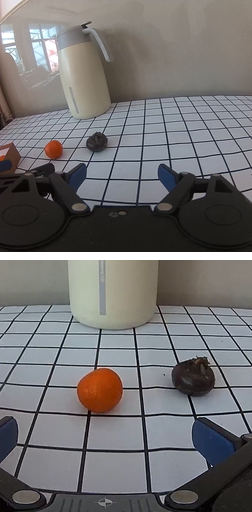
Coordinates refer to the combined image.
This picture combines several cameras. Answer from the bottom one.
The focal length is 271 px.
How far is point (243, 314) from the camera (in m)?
0.44
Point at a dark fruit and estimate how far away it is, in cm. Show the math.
Location: (193, 376)
Opposite edges: (187, 360), (199, 396)
Apparent size = sqrt((199 - 187)^2 + (396 - 360)^2) = 38 px
Physical size ≈ 3.7 cm
Depth = focal length * physical size / apparent size = 271 * 3.7 / 38 = 26.4 cm
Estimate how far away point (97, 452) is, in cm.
19.9
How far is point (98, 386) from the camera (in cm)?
22.2
